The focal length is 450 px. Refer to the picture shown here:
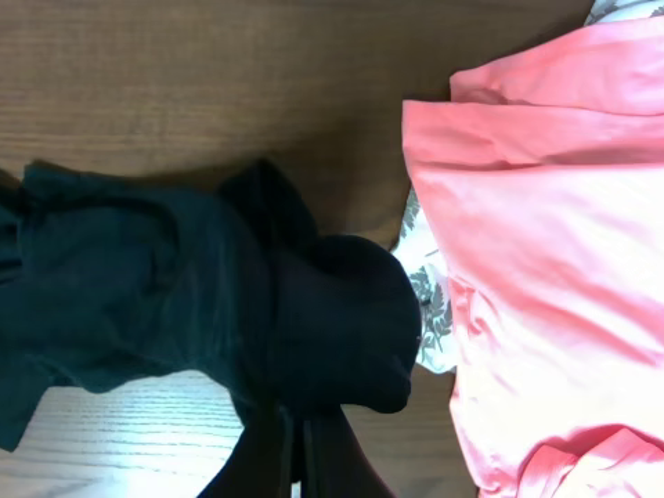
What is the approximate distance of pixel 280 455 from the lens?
65 mm

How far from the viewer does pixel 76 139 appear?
33.0cm

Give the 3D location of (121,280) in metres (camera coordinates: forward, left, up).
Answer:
(0.308, 0.150, -0.022)

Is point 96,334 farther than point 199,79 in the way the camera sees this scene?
No

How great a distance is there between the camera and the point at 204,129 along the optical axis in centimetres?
33.9

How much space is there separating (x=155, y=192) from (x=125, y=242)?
42 millimetres

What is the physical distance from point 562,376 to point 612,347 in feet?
0.125

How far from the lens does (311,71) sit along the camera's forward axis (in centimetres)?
34.7

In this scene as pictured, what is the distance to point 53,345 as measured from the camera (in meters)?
0.310

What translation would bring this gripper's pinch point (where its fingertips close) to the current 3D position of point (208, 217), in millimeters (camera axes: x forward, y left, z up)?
(208, 77, 56)

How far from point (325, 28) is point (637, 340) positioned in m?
0.319

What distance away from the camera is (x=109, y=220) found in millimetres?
310

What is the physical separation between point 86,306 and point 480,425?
30.9 centimetres

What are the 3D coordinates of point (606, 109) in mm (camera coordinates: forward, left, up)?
(346, -203, 103)

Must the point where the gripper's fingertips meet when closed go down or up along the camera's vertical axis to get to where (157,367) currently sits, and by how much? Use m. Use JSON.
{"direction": "down", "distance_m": 0.053}

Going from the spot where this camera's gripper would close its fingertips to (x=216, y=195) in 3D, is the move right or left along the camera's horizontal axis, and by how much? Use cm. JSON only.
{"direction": "left", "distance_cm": 7.4}

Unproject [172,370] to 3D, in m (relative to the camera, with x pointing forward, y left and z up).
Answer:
(0.327, 0.119, -0.090)

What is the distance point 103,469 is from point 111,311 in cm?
12.9

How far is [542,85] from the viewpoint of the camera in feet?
1.115

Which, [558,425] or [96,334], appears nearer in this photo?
[96,334]

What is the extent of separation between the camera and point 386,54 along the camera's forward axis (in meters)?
0.352

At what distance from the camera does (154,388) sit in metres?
0.337

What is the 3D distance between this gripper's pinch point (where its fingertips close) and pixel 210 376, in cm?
26.2

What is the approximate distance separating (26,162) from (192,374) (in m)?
0.207
